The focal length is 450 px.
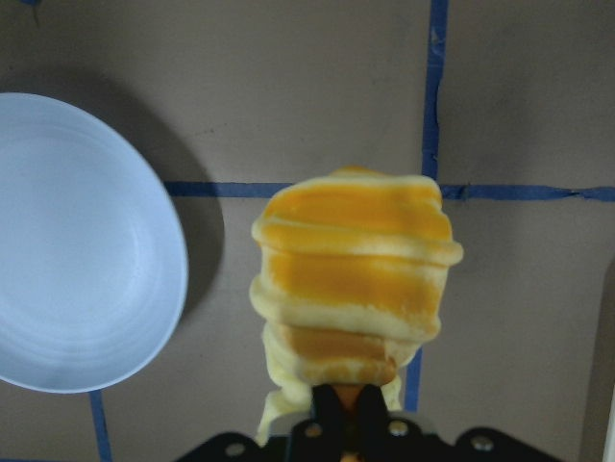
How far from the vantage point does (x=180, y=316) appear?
0.980 ft

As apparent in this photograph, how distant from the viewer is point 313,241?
14.8cm

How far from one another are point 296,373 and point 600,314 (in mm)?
261

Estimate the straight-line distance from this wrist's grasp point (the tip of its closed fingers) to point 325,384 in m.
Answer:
0.021

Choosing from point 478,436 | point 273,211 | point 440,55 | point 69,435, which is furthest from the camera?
point 69,435

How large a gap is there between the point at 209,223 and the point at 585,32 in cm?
25.9

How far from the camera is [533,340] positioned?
31.6 cm

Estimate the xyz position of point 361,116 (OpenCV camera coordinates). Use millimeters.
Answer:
(33, -71, 279)

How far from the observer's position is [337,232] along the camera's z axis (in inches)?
5.84

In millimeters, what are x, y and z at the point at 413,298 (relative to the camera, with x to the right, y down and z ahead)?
(35, 23, 150)

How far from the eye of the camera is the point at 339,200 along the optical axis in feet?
0.509

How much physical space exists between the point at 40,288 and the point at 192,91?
0.183 metres

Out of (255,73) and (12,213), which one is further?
(12,213)

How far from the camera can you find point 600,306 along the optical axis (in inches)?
12.04

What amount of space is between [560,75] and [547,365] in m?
0.198

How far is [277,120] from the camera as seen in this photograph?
0.282 m

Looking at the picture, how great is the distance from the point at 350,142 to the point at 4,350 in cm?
29.0

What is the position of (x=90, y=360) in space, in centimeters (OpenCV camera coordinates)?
(-16.1, 9.5, 32.9)

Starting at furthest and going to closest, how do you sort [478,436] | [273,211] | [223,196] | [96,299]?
1. [96,299]
2. [223,196]
3. [273,211]
4. [478,436]

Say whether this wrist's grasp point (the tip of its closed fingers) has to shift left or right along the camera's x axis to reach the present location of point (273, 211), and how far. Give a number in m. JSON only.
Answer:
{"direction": "left", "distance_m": 0.024}

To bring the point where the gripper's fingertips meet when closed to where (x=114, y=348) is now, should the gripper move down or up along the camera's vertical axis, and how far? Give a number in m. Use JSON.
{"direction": "down", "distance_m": 0.028}

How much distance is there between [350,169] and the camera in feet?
0.556

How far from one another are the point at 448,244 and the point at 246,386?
239mm

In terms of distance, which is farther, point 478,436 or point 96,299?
point 96,299

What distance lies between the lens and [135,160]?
0.273 metres

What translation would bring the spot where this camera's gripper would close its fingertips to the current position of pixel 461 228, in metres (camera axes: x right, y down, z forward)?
(0.089, -0.059, 0.135)

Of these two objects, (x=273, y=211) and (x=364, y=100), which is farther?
(x=364, y=100)
